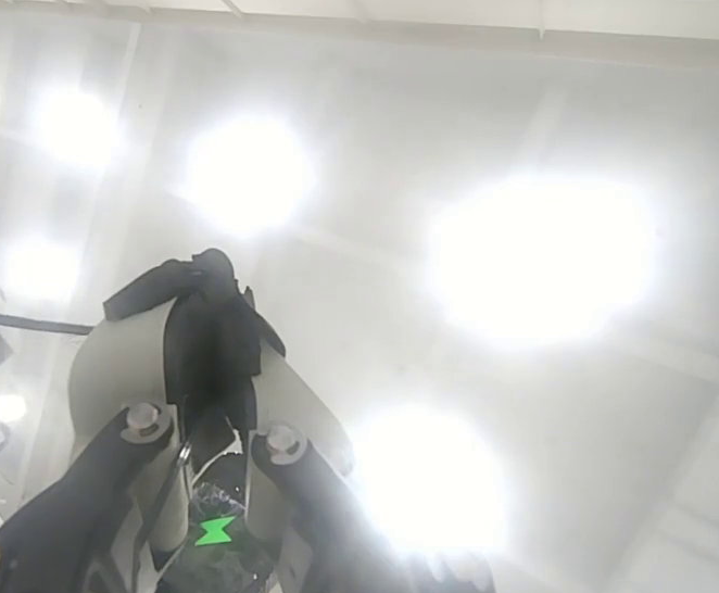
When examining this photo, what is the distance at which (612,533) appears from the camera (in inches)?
92.55

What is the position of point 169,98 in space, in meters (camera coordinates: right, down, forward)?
(-1.308, -1.358, 3.134)

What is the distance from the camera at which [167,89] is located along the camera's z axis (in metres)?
3.13

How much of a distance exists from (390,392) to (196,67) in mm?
2436

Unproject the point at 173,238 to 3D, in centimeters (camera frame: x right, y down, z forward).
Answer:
(-130.7, -40.7, 316.0)

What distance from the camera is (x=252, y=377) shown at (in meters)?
0.12

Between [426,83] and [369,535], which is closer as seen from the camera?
[369,535]

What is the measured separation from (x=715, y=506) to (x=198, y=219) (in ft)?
9.01

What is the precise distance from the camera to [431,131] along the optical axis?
2703 mm

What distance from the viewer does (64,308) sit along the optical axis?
3349 millimetres

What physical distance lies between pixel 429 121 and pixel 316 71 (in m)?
0.72

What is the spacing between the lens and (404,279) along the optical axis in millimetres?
2687

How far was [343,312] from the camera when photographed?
279.5cm

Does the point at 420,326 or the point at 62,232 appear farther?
the point at 62,232

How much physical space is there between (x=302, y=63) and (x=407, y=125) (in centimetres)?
74.4

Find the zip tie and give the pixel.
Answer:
(32, 323)

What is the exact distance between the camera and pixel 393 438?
8.693 ft

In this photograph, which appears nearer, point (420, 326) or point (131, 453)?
point (131, 453)
